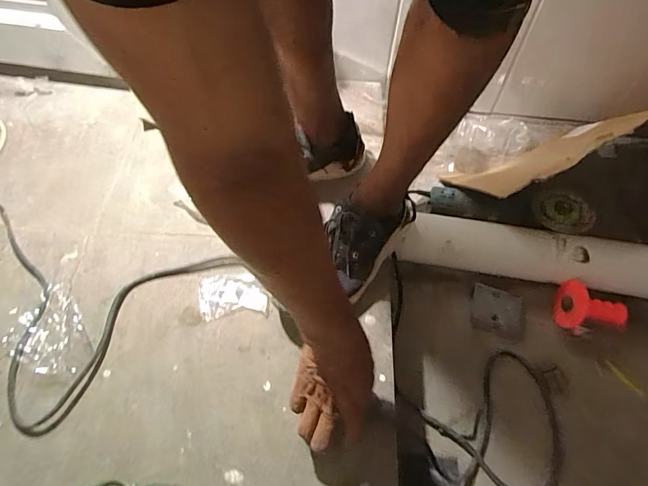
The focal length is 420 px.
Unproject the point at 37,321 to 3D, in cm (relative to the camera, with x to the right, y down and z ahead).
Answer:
(-41.8, 11.5, 59.5)

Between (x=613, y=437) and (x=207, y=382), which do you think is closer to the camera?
(x=207, y=382)

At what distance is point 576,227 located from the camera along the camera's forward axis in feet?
2.417

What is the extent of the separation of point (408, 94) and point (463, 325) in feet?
1.326

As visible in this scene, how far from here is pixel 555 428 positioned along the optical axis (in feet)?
2.051

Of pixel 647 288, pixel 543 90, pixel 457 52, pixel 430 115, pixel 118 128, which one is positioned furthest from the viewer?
pixel 543 90

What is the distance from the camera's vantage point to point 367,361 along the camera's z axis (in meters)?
0.494

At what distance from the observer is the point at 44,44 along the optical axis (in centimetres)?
90.2

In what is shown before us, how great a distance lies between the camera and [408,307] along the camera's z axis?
0.730 meters

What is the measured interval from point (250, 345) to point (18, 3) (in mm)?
847

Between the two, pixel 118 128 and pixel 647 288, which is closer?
pixel 647 288

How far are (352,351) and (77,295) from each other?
434mm

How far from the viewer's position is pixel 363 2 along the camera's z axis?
2.704ft

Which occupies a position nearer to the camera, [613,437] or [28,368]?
[28,368]

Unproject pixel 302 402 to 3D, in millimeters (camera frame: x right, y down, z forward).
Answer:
(-26, 194, 503)

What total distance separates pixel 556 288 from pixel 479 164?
324mm

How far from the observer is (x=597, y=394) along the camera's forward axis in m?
0.660

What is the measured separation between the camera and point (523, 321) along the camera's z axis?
2.341 feet

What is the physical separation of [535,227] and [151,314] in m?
0.653

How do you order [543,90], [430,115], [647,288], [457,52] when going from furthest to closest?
[543,90] > [647,288] > [430,115] > [457,52]

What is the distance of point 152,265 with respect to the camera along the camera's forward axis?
665 mm

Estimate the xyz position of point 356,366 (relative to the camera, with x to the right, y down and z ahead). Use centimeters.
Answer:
(3.7, 14.3, 48.5)

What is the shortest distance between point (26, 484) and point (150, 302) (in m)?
0.261
